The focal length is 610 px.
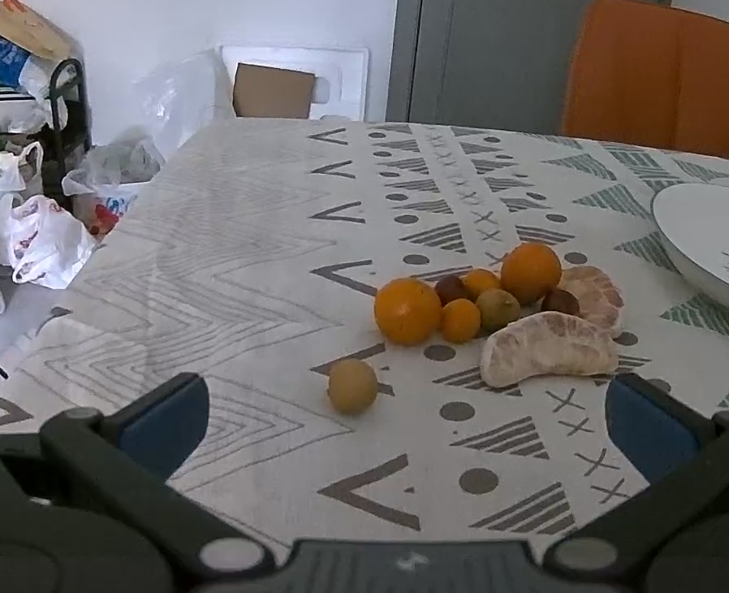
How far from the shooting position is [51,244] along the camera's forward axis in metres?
1.452

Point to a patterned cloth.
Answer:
(271, 213)

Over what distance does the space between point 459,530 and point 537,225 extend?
0.291 m

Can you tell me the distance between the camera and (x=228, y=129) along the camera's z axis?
624 millimetres

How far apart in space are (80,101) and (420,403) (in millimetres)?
1859

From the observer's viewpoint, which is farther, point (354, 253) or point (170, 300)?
point (354, 253)

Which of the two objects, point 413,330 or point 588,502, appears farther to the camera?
point 413,330

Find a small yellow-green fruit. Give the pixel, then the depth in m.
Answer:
(352, 385), 0.303 m

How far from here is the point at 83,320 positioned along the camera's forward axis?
346 millimetres

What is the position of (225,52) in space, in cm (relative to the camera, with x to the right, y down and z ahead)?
(-44.1, -74.0, 172.5)

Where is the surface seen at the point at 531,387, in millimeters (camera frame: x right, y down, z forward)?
(94, 53, 334)

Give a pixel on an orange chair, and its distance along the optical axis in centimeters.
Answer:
(681, 79), 87.9 centimeters

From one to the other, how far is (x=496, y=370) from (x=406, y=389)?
5.1cm

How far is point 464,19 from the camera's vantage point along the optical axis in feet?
5.523

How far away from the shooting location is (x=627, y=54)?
0.832m

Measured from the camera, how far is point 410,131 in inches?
25.34

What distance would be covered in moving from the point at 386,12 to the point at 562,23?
559 millimetres

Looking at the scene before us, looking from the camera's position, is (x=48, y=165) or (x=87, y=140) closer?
(x=48, y=165)

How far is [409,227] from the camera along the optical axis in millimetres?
458

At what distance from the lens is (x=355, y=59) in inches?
68.46
